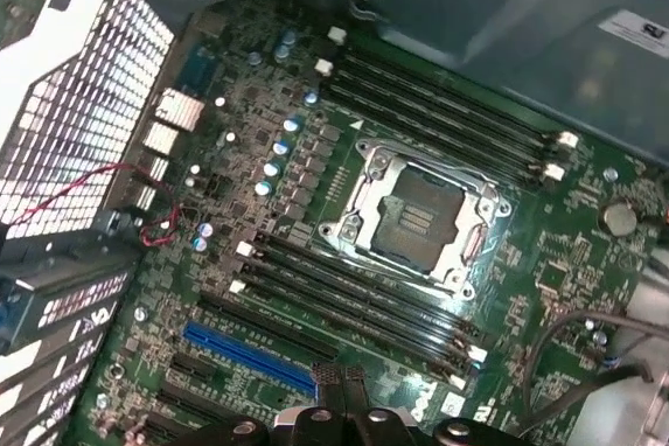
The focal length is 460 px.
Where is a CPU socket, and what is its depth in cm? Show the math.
Pixel: (418, 216)
Opposite edges: (352, 194), (482, 243)
Apparent size = √((482 − 352)² + (243 − 194)²) = 139 px
Actual size ≈ 8.4 cm
Depth = focal length × actual size / apparent size = 460 × 8.4 / 139 = 27.8 cm
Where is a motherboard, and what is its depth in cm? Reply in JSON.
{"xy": [387, 217], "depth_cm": 28.0}
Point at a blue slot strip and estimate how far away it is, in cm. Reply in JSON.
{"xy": [203, 336], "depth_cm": 27.2}
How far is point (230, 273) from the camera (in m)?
0.279
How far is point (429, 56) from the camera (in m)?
0.279
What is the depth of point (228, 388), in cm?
28.3
